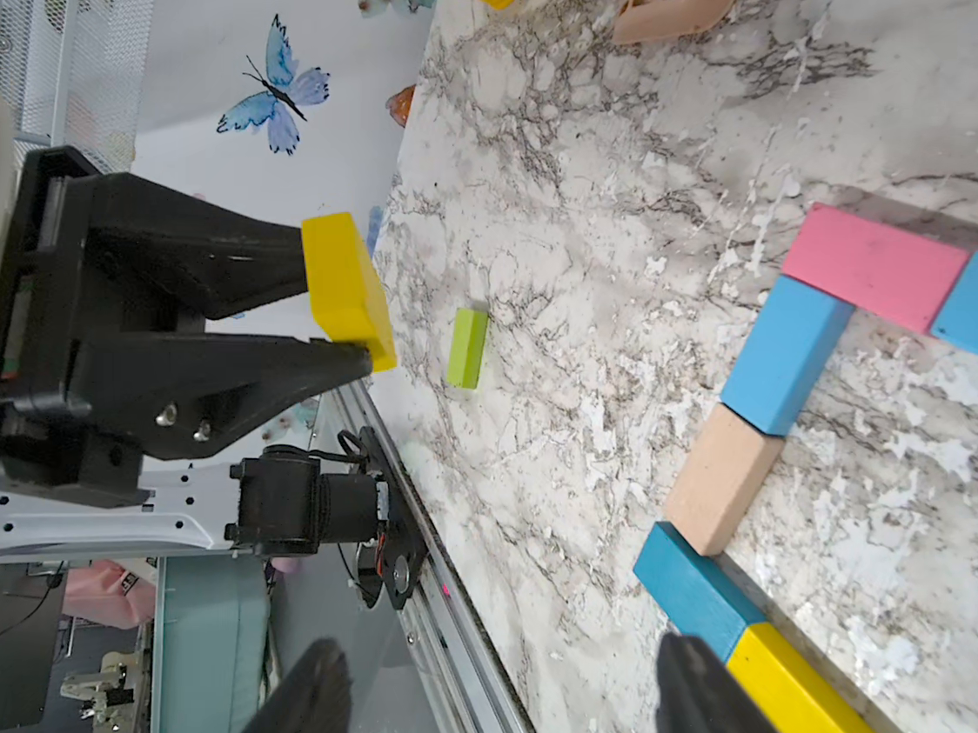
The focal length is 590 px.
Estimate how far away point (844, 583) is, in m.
0.223
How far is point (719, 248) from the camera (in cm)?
29.2
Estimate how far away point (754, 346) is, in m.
0.252
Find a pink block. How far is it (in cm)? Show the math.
Position in the image: (893, 271)
Opposite edges: (800, 230), (947, 294)
Size in the image = √((947 - 800)² + (294 - 230)²) = 160 px
Real size ≈ 5.6 cm
Distance from the camera = focal length · real size / size in the image = 590 · 5.6 / 160 = 20.6 cm
